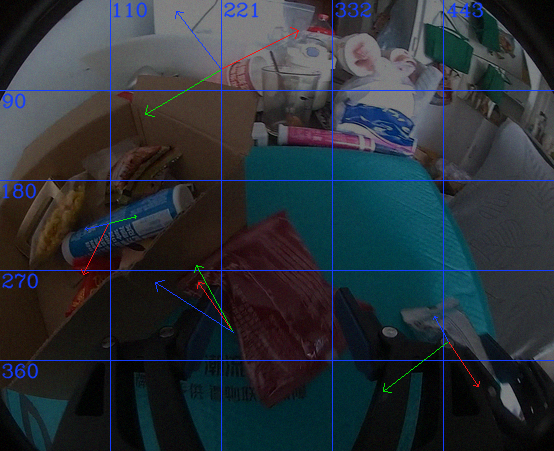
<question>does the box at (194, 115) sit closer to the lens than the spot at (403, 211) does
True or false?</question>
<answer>True.</answer>
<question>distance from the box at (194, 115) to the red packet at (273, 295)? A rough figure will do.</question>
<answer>The direct distance between the box at (194, 115) and the red packet at (273, 295) works out to 14 centimeters.</answer>
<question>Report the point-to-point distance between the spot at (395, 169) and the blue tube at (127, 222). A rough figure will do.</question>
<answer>The distance separating the spot at (395, 169) and the blue tube at (127, 222) is roughly 31 centimeters.</answer>
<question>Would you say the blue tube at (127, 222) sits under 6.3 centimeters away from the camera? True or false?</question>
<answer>False.</answer>
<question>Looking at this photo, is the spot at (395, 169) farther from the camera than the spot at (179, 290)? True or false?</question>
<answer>True.</answer>
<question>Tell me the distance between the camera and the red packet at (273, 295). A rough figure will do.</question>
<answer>The red packet at (273, 295) is at a depth of 13 centimeters.</answer>
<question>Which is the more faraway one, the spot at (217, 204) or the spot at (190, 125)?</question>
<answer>Comparing how far the spot at (217, 204) and the spot at (190, 125) are from the camera, the farther is the spot at (190, 125).</answer>
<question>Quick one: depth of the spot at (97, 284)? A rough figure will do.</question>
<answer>Measured from the camera, the spot at (97, 284) is 11 centimeters away.</answer>
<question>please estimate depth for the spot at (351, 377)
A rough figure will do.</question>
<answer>The spot at (351, 377) sits 12 centimeters from the camera.</answer>
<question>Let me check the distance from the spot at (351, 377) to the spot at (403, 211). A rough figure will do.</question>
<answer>A straight line from the spot at (351, 377) to the spot at (403, 211) would be 18 centimeters long.</answer>
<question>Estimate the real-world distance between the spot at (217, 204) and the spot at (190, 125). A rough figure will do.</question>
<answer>A straight line from the spot at (217, 204) to the spot at (190, 125) would be 8 centimeters long.</answer>
